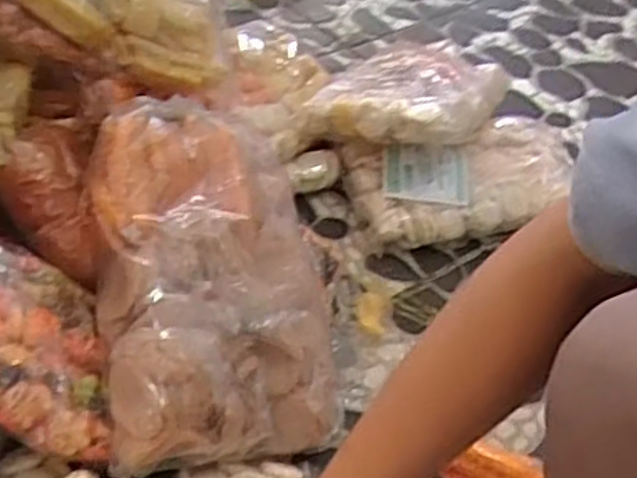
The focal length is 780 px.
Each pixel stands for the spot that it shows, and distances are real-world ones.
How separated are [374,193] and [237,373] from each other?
31.0 centimetres

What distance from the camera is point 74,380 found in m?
0.54

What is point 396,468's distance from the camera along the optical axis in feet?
1.22

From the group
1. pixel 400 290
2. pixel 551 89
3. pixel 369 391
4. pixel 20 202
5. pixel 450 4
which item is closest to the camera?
pixel 20 202

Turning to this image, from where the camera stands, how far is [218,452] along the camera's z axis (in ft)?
1.85

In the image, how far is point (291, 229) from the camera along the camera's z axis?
67.0 centimetres

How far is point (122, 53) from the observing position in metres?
0.71

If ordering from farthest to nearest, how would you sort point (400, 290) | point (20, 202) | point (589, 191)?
1. point (400, 290)
2. point (20, 202)
3. point (589, 191)

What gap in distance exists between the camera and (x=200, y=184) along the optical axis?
63.3cm

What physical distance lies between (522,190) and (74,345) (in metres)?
0.50

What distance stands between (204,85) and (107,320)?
0.29 metres

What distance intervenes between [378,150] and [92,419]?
425 millimetres

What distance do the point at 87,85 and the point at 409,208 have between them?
1.125ft

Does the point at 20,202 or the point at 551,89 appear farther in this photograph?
the point at 551,89

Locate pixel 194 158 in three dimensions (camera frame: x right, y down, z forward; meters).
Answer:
(-0.104, -0.068, 0.650)

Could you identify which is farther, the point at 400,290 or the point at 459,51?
the point at 459,51

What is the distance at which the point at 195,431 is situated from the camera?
544 millimetres

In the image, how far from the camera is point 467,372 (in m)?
0.37

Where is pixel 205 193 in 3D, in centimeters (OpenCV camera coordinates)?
(-9.2, -3.7, 62.9)

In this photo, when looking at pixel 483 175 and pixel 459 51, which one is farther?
pixel 459 51

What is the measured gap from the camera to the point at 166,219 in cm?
59.3

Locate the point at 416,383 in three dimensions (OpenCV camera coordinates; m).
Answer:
(0.046, 0.068, 0.373)

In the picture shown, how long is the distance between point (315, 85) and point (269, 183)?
0.26 m
